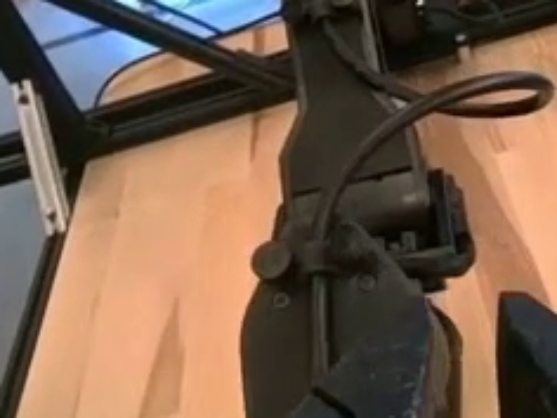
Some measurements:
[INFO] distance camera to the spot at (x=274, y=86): 79.6 cm
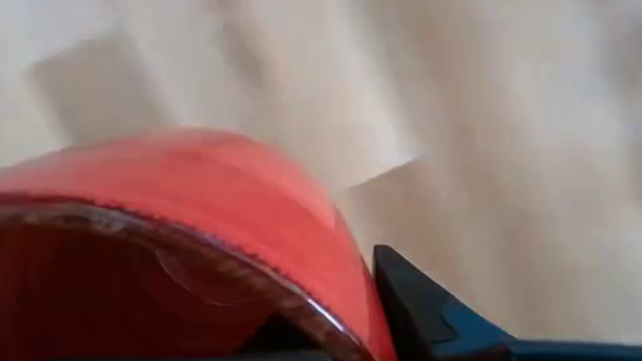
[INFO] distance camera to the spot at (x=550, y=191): 20.1 cm
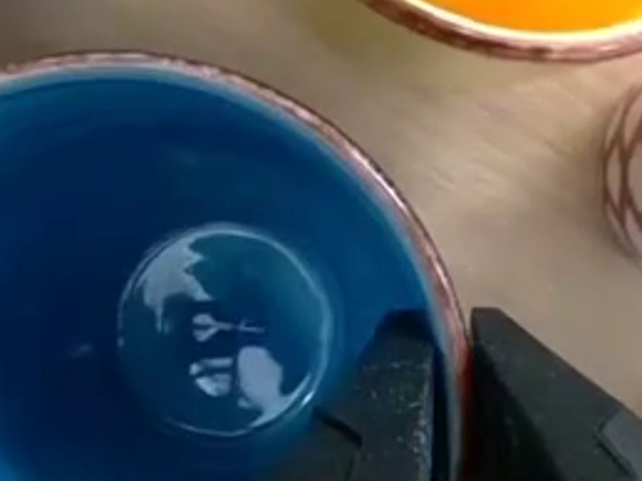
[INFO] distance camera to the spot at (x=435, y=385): 8.5 cm
